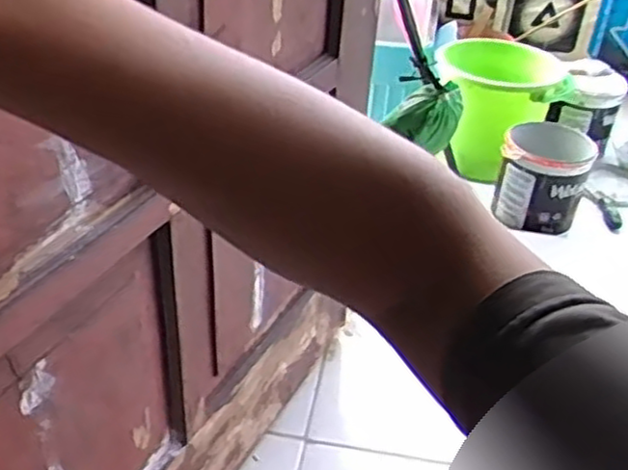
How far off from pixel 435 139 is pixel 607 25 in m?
1.311

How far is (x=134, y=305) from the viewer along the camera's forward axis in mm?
623

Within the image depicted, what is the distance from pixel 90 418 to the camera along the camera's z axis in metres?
0.621

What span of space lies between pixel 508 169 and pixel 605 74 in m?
0.588

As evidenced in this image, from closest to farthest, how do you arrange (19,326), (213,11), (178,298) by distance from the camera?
(19,326) < (213,11) < (178,298)

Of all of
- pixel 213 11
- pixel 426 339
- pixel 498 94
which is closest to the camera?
pixel 426 339

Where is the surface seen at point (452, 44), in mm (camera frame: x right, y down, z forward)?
(354, -485, 1844)

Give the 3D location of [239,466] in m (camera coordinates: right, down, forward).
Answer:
(-0.099, 0.308, 0.962)

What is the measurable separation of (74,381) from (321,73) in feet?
1.394

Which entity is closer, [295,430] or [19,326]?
[19,326]

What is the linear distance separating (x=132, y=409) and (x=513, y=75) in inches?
61.28

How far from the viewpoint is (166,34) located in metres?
0.246

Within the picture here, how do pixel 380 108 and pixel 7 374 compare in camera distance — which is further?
pixel 380 108

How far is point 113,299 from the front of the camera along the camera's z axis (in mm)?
590

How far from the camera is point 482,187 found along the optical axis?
5.708ft

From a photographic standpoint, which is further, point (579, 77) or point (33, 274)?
point (579, 77)

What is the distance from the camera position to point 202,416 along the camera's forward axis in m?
0.811

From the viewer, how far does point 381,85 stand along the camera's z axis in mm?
1735

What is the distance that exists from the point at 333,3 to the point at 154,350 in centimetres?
40.9

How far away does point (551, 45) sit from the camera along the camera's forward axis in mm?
2242

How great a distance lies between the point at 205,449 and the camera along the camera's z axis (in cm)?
83.3

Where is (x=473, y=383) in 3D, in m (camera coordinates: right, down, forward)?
(0.065, 0.061, 0.294)

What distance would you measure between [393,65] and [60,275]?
1.316m
